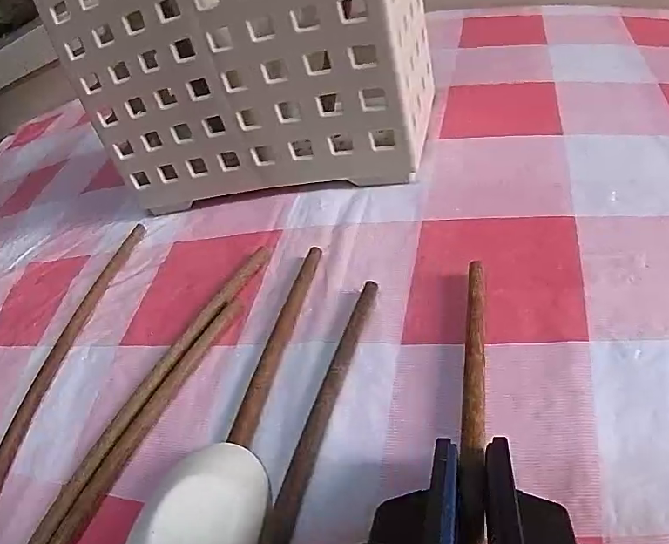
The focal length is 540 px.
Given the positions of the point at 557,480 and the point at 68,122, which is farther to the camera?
the point at 68,122

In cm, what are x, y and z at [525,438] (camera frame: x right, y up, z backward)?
(4.8, -4.2, -12.5)

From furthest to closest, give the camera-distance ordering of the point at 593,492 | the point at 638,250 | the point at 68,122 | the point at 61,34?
the point at 68,122
the point at 61,34
the point at 638,250
the point at 593,492

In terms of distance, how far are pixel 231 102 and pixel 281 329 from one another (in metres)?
0.093

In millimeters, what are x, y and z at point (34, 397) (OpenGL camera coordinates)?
(-127, -46, -193)

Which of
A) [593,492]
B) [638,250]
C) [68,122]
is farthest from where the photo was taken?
[68,122]

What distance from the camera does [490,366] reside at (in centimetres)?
14.4

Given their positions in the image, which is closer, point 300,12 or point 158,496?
point 158,496

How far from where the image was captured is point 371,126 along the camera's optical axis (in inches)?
7.86

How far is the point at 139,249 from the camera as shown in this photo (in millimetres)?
242

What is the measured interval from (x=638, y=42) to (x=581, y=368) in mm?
252

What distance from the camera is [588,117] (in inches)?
8.78

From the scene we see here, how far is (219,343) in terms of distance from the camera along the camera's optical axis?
0.599 feet

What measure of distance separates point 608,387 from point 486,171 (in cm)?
11.0

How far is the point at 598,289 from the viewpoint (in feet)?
0.498

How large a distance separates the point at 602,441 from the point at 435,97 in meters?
0.202

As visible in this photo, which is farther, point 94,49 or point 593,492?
point 94,49

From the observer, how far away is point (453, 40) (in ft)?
1.060

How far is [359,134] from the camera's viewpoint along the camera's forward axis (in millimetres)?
203

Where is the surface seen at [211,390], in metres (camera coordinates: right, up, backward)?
(-0.041, -0.037, -0.168)

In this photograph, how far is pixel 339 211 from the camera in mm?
216

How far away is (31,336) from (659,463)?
254 millimetres

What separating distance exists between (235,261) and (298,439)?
8.8cm
